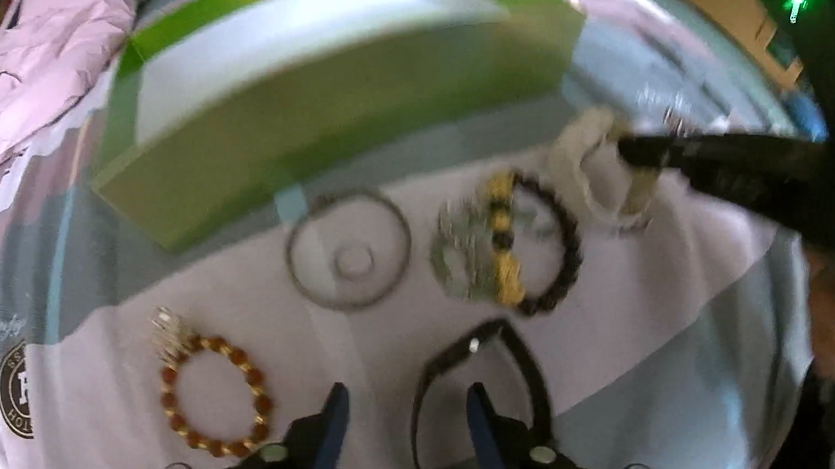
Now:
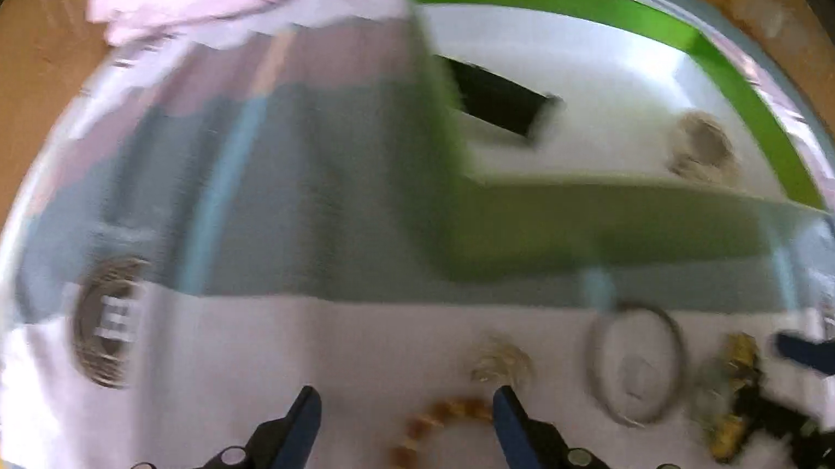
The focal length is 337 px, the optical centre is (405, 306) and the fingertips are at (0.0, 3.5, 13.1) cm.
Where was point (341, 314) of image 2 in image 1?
[120, 311]
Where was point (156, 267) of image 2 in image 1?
[32, 334]
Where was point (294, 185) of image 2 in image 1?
[90, 238]
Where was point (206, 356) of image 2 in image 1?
[68, 381]
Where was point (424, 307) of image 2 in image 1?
[163, 283]
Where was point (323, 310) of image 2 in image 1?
[112, 314]
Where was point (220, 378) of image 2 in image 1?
[77, 392]
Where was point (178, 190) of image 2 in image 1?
[35, 276]
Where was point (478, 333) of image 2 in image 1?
[198, 284]
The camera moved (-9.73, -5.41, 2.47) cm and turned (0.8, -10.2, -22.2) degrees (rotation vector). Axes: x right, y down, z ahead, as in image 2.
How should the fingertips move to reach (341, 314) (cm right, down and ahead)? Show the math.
Match in image 1: (120, 311)
Lens distortion: too large to triangulate
Estimated depth ≈ 14.3 cm
Right of the camera = (x − centre x) × depth / focal length = (341 − 405) × 14.3 / 337 = -2.7 cm
Down from the camera = (y − centre y) × depth / focal length = (314 − 306) × 14.3 / 337 = 0.3 cm
Offset = (right, down, depth) − fingertips = (-2.7, 0.3, 14.3) − (0.0, 3.5, 13.1) = (-2.7, -3.2, 1.2) cm
Would the fingertips close on that exact spot? no
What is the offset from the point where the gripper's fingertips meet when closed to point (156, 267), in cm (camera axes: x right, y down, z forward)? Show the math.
Match in image 1: (32, 334)
Lens distortion: too large to triangulate
Estimated depth ≈ 14.0 cm
Right of the camera ≈ -13.0 cm
Down from the camera ≈ -2.0 cm
Offset = (right, down, depth) − fingertips = (-13.0, -2.0, 14.0) − (0.0, 3.5, 13.1) = (-13.0, -5.5, 0.9) cm
Would the fingertips close on that exact spot? no
